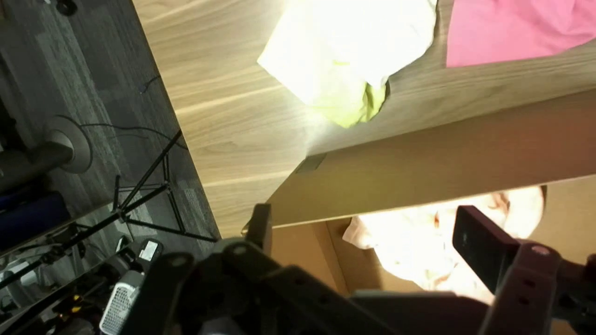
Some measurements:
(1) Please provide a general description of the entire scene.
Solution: A wood-grain table holds a pale yellowish cloth, a pink cloth and an open cardboard box with light-coloured fabric inside. Dark gripper parts are visible along the lower edge. To the left, a grey wood-look floor holds black stands, cables and assorted equipment.
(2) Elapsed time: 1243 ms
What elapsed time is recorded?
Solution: The recorded elapsed time is 1243 ms.
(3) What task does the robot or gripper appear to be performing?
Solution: It appears to be moving pieces of cloth between a table and a cardboard box.
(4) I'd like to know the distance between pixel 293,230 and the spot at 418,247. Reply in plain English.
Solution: The real-world distance between pixel 293,230 and the spot at 418,247 is approximately 8.2 in.
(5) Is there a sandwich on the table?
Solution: No, there is not.
